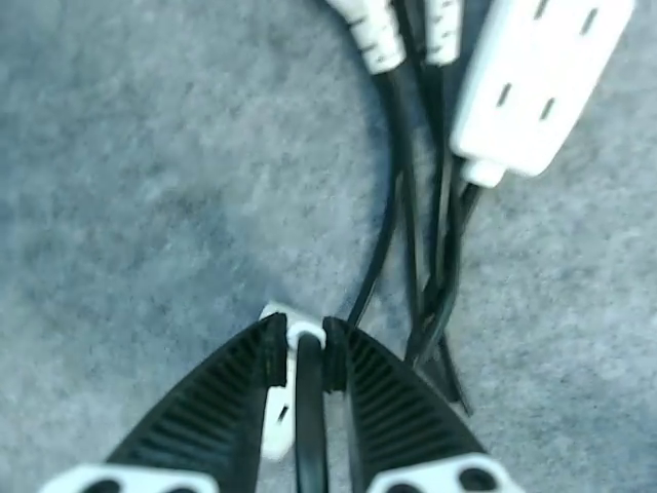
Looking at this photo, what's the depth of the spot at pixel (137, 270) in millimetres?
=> about 170 mm
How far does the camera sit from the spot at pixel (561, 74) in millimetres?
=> about 116 mm
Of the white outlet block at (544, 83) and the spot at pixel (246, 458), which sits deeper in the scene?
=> the white outlet block at (544, 83)
